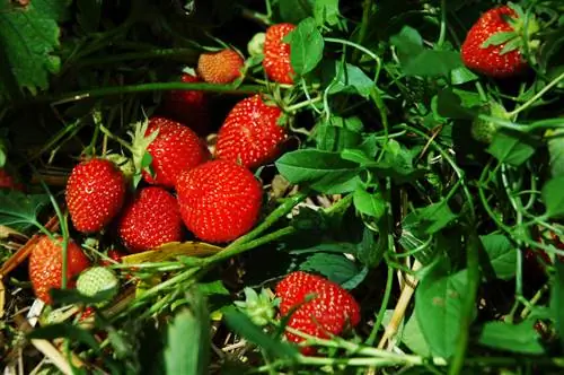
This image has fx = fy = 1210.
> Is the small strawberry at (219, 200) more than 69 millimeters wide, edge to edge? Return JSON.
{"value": false}
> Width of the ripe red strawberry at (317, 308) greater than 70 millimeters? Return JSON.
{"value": false}
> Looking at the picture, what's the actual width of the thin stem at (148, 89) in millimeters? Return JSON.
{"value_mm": 3}
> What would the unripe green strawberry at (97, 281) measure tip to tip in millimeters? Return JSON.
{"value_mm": 16}
